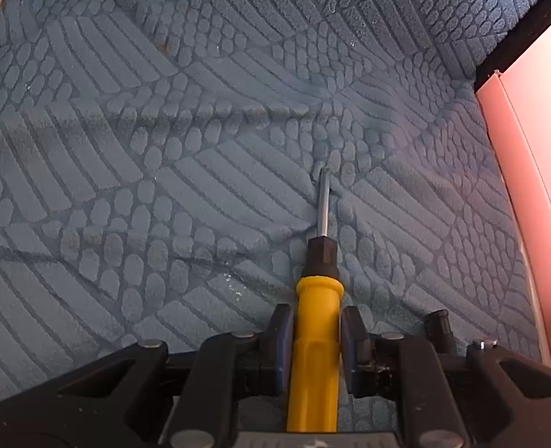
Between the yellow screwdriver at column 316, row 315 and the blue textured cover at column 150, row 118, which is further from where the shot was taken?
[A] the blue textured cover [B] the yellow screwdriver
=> [A]
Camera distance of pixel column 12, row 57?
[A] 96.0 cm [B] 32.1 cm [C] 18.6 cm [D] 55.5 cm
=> [C]
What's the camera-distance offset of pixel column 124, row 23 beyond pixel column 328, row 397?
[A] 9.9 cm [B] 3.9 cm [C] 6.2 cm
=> [A]
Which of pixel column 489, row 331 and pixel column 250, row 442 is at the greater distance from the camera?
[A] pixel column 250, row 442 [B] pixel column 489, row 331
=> [B]
